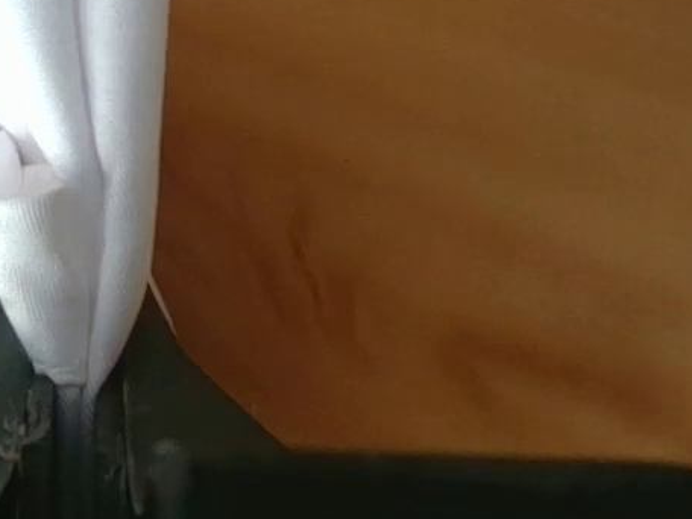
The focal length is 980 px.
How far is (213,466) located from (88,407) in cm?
5.9

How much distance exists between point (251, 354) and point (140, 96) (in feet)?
0.449

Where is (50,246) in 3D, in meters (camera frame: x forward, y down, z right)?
(0.101, -0.001, -0.031)

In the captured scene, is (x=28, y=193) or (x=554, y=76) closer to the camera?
(x=28, y=193)

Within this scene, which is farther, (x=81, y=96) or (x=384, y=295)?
(x=384, y=295)

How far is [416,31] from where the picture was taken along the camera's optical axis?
0.627ft

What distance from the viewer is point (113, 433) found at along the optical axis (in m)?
0.086

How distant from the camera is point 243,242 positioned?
229 mm

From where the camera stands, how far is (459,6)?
186 mm

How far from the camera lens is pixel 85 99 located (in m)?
0.109

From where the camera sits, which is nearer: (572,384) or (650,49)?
(650,49)

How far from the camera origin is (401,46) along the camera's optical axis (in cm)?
19.4

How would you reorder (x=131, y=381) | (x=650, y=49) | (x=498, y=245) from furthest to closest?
(x=498, y=245)
(x=650, y=49)
(x=131, y=381)

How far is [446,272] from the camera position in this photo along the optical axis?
0.671 ft

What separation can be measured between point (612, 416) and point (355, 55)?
8.1cm

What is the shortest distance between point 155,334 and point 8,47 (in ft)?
0.126

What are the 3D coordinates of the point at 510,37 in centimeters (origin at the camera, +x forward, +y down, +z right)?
(18.3, -4.0, 2.8)

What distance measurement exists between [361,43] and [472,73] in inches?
0.92

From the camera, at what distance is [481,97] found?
18.9 centimetres

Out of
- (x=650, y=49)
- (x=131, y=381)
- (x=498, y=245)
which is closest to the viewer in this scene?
(x=131, y=381)

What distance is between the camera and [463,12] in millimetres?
186

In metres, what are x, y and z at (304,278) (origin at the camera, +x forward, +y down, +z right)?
(0.223, 0.004, -0.010)
